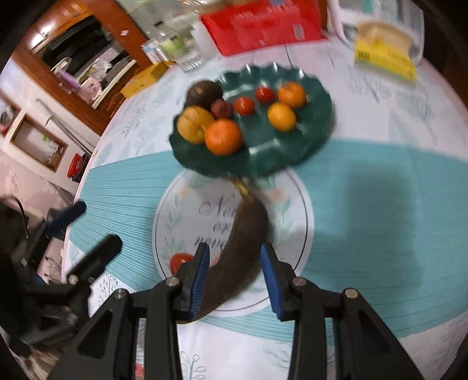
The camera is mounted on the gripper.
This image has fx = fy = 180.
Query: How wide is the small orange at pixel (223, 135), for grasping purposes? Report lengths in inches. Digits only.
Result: 1.8
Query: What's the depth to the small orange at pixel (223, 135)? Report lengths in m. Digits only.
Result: 0.195
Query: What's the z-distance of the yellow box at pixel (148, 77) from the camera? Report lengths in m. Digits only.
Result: 0.449
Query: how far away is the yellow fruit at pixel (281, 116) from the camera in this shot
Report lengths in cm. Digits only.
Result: 18.8
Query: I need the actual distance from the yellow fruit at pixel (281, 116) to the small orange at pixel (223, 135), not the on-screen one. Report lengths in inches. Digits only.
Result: 2.9
